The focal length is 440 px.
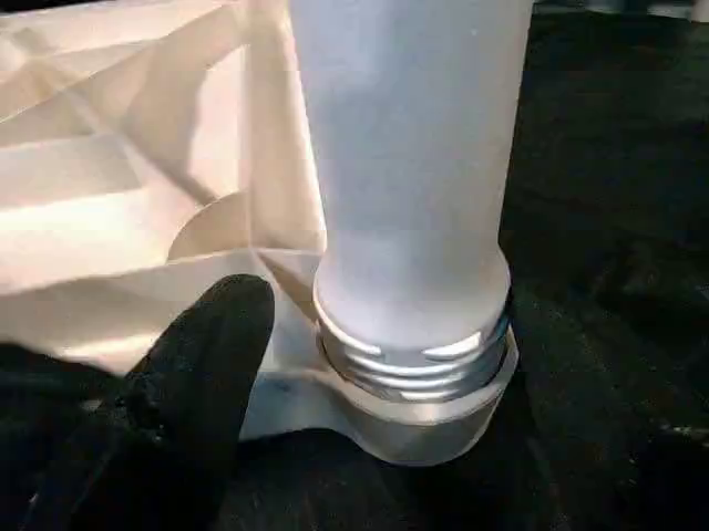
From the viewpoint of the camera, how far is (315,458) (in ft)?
0.448

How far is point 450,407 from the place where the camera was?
10.0 centimetres

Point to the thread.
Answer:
(414, 361)

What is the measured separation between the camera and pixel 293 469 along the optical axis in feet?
0.448
